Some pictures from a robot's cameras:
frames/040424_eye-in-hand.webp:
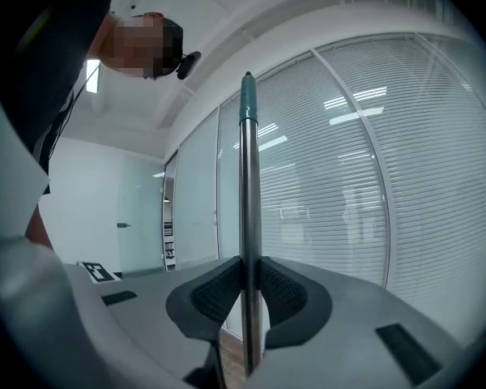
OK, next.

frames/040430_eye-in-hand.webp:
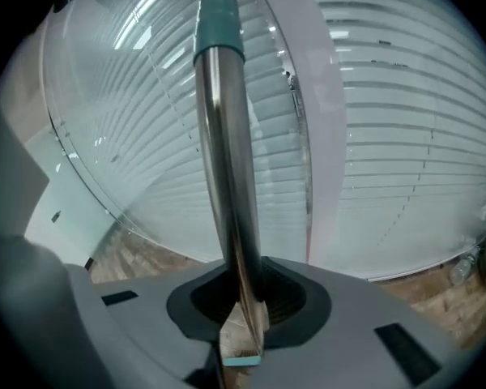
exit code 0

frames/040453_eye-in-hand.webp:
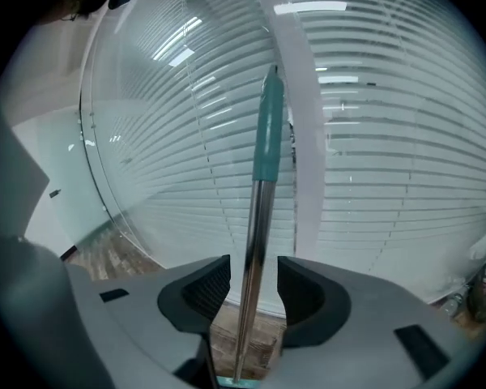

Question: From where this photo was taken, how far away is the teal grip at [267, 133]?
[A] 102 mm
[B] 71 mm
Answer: A

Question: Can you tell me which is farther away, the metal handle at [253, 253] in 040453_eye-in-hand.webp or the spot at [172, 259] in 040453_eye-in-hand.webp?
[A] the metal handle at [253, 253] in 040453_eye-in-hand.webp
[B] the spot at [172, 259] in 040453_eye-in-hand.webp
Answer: B

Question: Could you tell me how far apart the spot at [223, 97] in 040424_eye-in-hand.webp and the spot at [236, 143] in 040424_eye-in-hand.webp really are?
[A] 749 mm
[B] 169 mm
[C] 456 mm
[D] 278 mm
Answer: A

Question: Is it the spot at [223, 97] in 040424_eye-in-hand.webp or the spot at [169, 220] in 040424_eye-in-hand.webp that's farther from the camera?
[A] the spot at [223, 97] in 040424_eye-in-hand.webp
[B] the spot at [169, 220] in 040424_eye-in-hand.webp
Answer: B

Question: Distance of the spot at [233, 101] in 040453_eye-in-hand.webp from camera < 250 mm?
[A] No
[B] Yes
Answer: B

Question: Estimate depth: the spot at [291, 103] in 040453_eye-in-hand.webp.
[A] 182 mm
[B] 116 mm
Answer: B

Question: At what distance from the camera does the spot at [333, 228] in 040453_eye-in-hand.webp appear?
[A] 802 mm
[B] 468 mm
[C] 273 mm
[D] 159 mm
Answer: D

